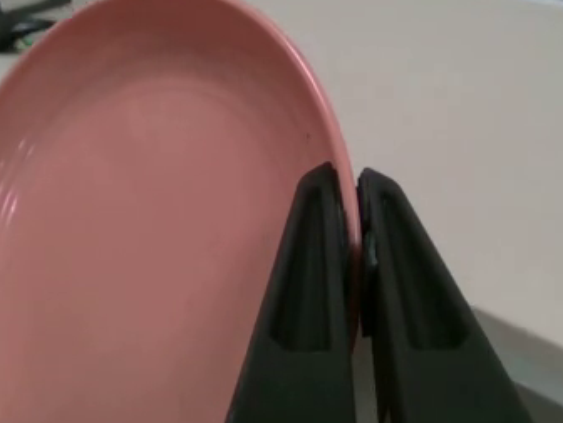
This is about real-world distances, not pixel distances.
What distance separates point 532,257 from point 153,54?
0.222 m

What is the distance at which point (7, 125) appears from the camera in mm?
184

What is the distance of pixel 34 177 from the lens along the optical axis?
0.187 metres

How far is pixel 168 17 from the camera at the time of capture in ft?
0.507

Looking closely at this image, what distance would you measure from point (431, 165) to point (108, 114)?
243mm

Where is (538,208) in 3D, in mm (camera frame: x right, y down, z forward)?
(156, -2, 323)

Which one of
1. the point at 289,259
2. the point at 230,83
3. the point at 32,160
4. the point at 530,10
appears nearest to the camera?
the point at 289,259

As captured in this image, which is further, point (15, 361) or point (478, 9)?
point (478, 9)

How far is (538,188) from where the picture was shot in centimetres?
34.0

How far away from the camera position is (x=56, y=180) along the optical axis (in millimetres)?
183

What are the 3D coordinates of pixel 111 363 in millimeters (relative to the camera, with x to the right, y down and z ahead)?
(-50, 45, 165)

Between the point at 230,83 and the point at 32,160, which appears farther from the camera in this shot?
the point at 32,160

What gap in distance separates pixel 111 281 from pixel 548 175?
297 millimetres

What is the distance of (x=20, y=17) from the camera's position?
0.619 meters

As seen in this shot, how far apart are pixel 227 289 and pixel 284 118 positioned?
48 millimetres

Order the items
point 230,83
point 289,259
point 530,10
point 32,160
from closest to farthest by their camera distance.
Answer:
point 289,259, point 230,83, point 32,160, point 530,10

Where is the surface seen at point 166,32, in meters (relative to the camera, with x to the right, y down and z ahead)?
(-0.033, -0.052, 0.159)

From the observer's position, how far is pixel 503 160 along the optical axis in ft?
1.209

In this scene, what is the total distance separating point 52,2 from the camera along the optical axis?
0.647 metres

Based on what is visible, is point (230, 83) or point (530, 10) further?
point (530, 10)

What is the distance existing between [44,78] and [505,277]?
0.227m

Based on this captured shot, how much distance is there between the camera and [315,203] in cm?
10.6

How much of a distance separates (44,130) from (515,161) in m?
0.301
